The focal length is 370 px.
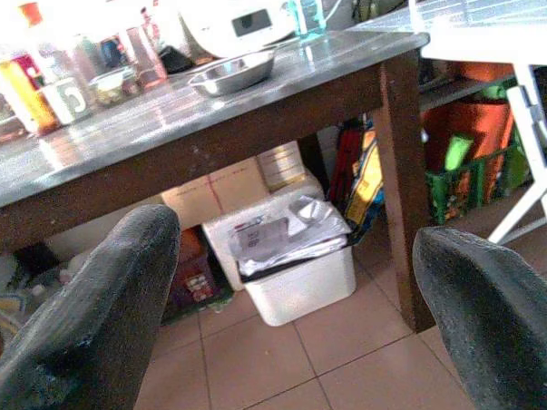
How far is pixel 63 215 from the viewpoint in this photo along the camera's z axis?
0.552 metres

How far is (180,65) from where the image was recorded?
102.4 centimetres

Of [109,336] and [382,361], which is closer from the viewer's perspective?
[109,336]

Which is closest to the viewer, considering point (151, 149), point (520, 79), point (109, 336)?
point (109, 336)

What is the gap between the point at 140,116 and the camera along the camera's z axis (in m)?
0.657

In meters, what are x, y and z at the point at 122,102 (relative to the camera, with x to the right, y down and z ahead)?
(-0.360, -0.246, 0.876)

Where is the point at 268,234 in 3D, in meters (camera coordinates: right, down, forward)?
(-0.013, 0.083, 1.045)

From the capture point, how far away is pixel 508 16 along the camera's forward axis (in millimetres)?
473

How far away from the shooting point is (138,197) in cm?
57.6

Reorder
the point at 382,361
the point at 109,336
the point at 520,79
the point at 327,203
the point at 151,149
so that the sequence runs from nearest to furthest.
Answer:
the point at 109,336, the point at 151,149, the point at 520,79, the point at 382,361, the point at 327,203

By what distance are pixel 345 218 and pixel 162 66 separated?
2.310 feet

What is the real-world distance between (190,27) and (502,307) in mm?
973

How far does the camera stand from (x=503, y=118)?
103.1 centimetres

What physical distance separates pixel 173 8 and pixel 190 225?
620mm

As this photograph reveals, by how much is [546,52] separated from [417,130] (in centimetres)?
25.3

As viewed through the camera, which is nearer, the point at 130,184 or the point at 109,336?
the point at 109,336

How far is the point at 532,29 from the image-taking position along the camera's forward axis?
0.422 m

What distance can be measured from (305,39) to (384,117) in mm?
340

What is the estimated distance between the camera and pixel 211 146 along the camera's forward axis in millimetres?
577

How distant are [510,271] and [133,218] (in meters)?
0.083

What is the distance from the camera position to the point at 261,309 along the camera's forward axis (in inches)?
41.80

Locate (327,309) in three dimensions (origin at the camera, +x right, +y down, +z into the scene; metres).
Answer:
(0.165, 0.316, 1.106)

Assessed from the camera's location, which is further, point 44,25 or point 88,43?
point 88,43
